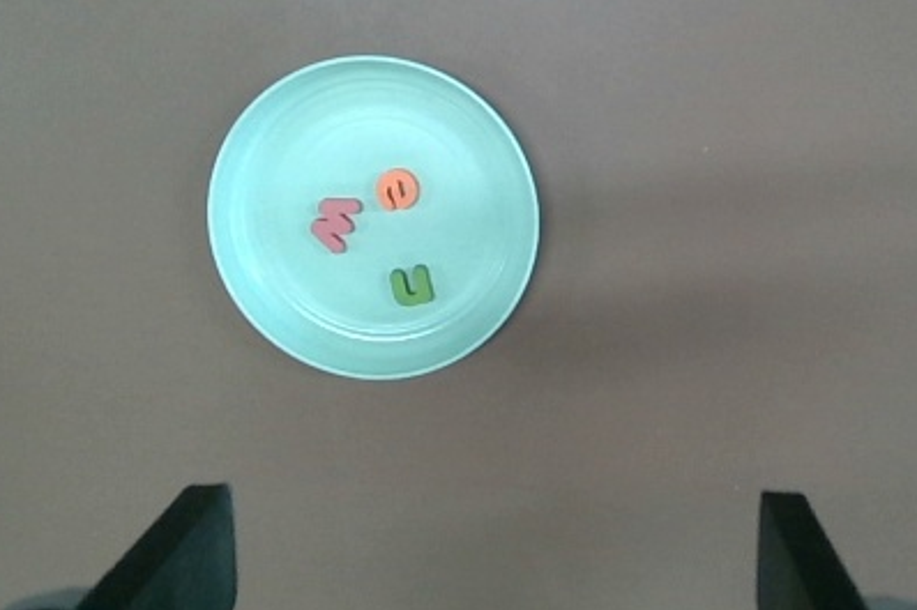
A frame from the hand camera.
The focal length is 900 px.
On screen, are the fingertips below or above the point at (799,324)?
Below.
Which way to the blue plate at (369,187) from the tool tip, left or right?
Left.
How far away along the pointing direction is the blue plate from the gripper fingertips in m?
Approx. 0.391m.
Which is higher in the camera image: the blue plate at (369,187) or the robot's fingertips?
The blue plate at (369,187).
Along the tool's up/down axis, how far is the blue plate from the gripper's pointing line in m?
Up 0.013m.
